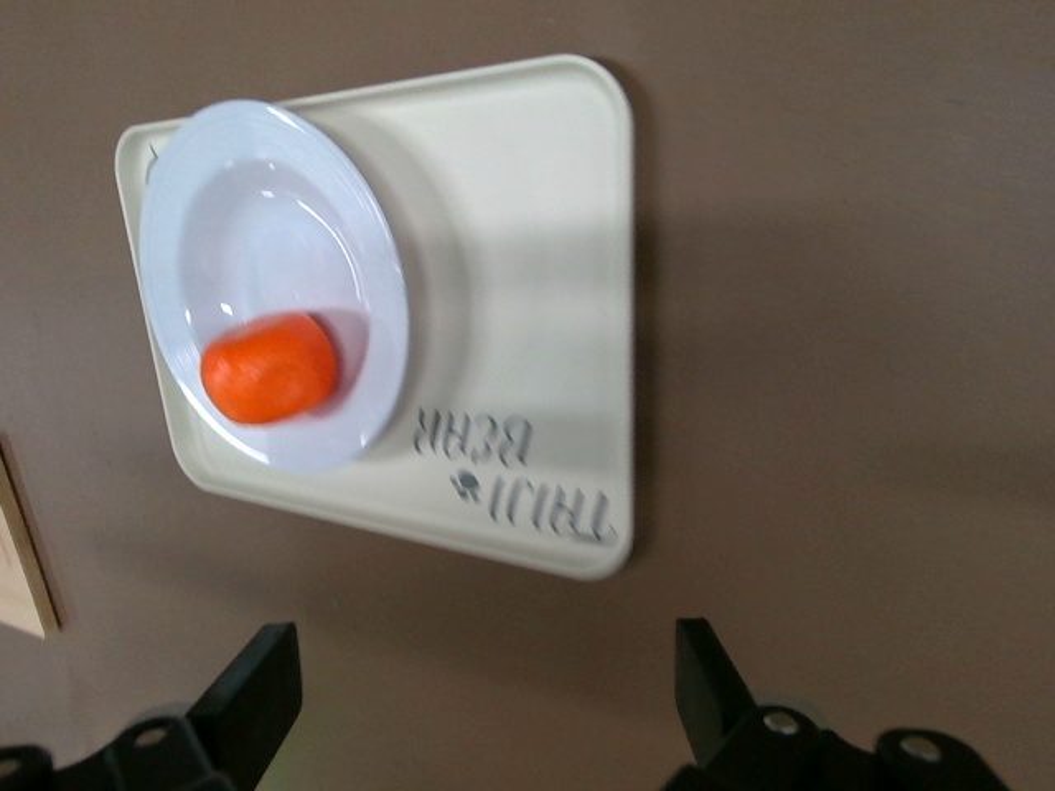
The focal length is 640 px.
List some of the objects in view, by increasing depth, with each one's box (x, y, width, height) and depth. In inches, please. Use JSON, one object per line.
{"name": "white tray", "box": [115, 56, 518, 522], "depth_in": 12.9}
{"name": "orange fruit", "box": [199, 313, 139, 111], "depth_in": 14.0}
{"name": "white plate", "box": [138, 101, 271, 372], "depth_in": 16.1}

